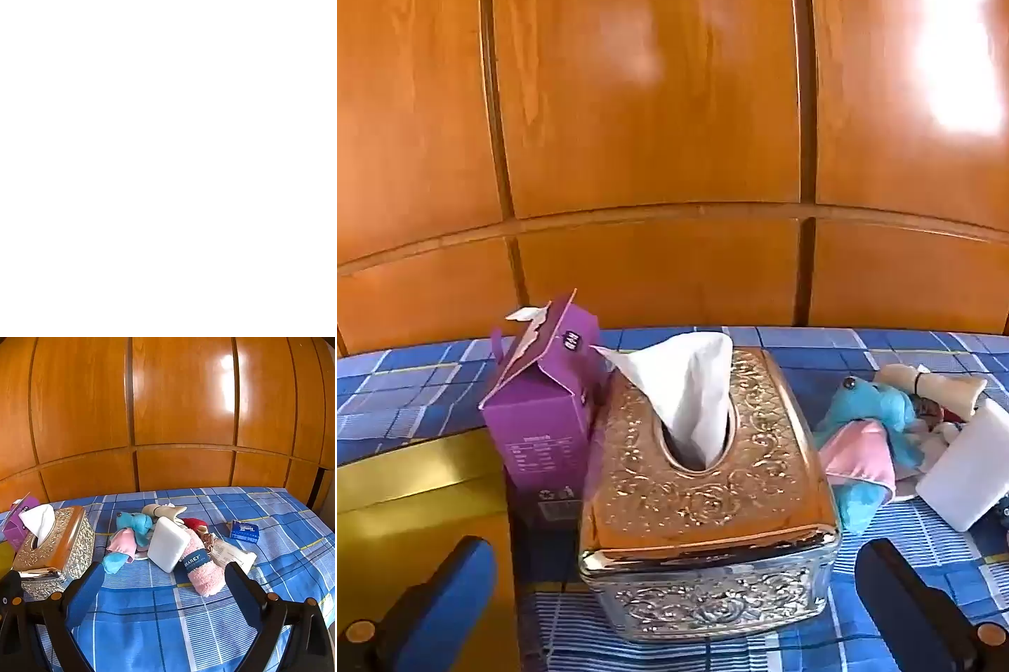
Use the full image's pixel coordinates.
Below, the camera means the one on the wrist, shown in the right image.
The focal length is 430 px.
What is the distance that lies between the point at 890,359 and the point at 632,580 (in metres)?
0.444

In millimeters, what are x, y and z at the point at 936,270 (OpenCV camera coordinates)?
(384, -112, 550)

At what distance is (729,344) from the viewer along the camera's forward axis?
0.232 meters

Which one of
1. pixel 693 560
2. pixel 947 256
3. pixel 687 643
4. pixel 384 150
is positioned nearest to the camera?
pixel 693 560

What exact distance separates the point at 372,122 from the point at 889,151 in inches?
27.58

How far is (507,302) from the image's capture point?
0.585 metres

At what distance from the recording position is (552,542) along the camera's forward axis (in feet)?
0.883

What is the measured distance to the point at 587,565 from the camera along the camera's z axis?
16.5 centimetres

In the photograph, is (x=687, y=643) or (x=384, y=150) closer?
(x=687, y=643)

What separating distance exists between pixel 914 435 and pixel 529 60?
58.6 cm

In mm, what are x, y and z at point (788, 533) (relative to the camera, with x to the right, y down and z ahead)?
(49, 81, 161)

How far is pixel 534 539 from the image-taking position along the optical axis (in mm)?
271

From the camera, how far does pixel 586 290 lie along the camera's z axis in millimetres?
578

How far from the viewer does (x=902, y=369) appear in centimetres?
36.4

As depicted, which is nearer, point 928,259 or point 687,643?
point 687,643

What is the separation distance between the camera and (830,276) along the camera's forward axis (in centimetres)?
56.5

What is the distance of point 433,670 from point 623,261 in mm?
529
